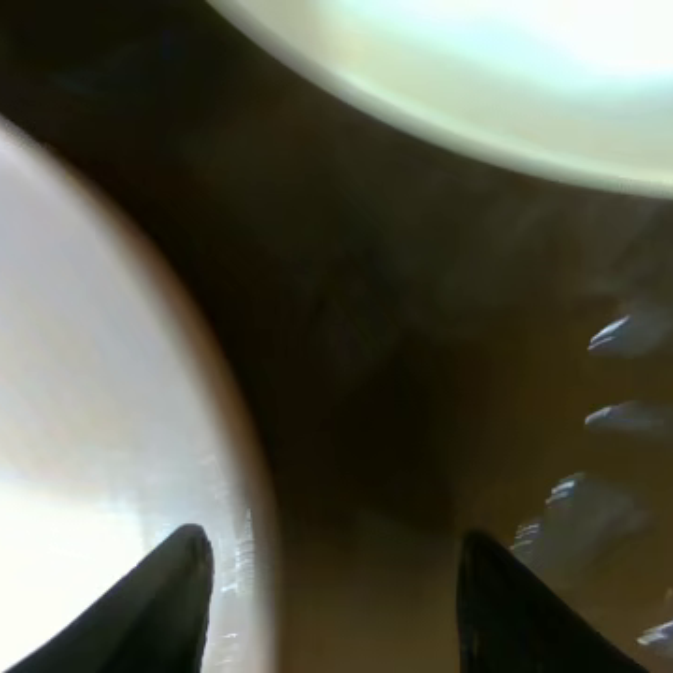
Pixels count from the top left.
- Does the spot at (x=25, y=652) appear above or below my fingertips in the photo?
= below
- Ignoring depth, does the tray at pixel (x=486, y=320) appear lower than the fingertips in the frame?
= no
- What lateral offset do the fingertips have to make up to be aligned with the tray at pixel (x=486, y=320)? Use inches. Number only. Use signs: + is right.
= 1.0
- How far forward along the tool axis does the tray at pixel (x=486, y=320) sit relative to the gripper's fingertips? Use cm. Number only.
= 1.9
